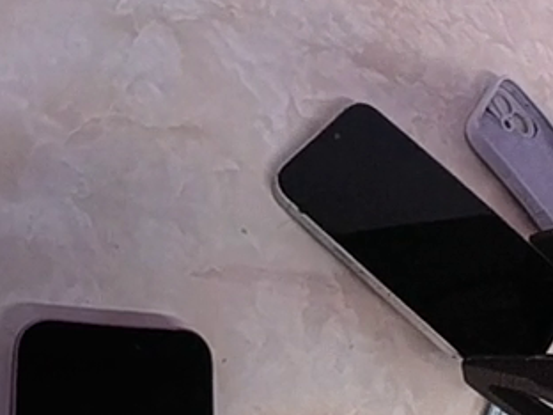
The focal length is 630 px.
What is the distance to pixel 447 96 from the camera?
0.370 m

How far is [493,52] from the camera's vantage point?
41.9 cm

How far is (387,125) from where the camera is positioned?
0.317 meters

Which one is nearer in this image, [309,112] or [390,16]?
[309,112]

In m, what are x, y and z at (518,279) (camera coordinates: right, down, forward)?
(0.118, 0.036, 0.291)

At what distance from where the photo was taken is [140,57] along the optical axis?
10.53 inches

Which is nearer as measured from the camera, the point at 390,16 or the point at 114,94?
the point at 114,94

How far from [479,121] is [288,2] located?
136 millimetres

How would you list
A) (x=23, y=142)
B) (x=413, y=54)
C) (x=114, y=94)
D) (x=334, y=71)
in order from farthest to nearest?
(x=413, y=54) → (x=334, y=71) → (x=114, y=94) → (x=23, y=142)

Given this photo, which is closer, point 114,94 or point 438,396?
point 114,94

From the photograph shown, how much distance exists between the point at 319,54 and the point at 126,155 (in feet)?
0.425

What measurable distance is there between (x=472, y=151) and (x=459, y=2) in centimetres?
12.8

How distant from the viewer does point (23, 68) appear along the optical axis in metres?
0.237

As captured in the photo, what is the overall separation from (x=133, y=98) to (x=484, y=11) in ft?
0.976

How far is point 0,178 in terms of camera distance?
0.712 feet

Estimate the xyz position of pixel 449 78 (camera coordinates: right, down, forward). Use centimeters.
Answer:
(10.9, -7.9, 37.8)

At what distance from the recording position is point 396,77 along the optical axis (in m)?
0.350

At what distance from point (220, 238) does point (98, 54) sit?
9.5 cm

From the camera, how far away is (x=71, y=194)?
230 millimetres

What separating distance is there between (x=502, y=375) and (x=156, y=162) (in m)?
0.161

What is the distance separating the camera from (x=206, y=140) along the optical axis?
0.269 meters

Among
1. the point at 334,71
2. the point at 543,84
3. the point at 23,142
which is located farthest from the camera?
the point at 543,84

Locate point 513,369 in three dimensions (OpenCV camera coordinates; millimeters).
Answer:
(90, 62, 221)
